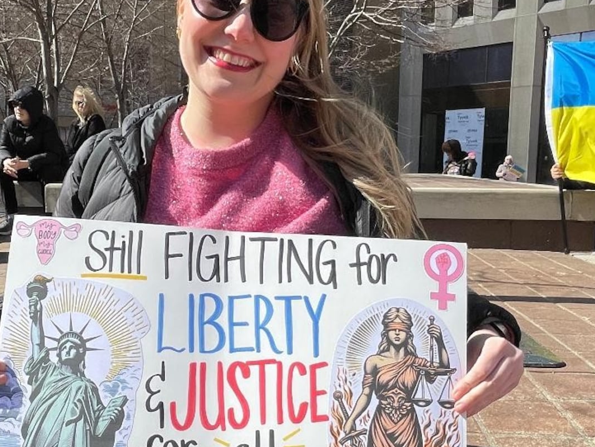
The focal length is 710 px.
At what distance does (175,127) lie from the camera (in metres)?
2.02

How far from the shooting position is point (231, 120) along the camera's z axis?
76.5 inches

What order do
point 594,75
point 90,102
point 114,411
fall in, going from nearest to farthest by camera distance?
point 114,411
point 594,75
point 90,102

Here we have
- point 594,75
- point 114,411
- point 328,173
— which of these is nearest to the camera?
point 114,411

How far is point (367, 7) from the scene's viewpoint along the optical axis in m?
11.2

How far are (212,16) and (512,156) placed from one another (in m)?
23.3

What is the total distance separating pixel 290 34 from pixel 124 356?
909 mm

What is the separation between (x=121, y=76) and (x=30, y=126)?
13.0m

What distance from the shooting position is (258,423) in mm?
1540

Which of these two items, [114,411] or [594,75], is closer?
[114,411]

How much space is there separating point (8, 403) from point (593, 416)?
274cm

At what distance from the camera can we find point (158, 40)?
70.7 ft

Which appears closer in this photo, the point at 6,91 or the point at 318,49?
the point at 318,49

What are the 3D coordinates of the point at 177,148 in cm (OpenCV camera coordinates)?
(-33, -21, 197)

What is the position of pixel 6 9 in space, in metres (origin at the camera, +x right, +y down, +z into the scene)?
(-6.92, -5.07, 16.76)

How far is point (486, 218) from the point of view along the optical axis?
8.68 meters

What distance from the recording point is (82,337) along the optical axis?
5.14 feet

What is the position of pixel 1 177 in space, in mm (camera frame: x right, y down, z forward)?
(-3767, -582, 8888)

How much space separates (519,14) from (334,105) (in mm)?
23953

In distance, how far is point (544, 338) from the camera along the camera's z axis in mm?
4706

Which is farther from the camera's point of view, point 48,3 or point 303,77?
point 48,3

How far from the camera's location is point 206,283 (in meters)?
1.61

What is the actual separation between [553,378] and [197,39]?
290 centimetres
